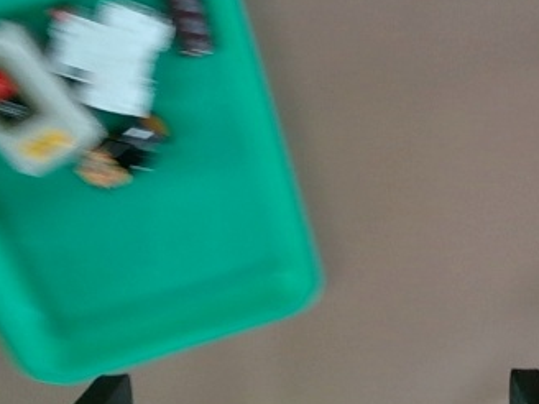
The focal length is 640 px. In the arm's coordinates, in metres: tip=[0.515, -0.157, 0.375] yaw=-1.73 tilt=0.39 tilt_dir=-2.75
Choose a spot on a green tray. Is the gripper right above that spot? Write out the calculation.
Green tray: at (165, 268)
Spot straight below the gripper: (250, 39)
Gap right in the picture ≈ -0.093 m
Gap up in the picture ≈ -0.206 m
Picture right, in the arm's axes = (cos(yaw), sin(yaw)) = (cos(-1.73), sin(-1.73)) = (-0.159, -0.987)
Picture up, in the arm's axes = (-sin(yaw), cos(yaw)) = (0.987, -0.159)
Move = gap right × picture right + gap up × picture up = -0.093 × (-0.159, -0.987) + (-0.206) × (0.987, -0.159) = (-0.189, 0.125) m
Target = tip + move = (0.515, -0.157) + (-0.189, 0.125) = (0.326, -0.032) m
Length of the move = √((-0.189)² + 0.125²) = 0.227 m
Lined up (within 0.02 m)? 0.227 ≥ 0.02, so no
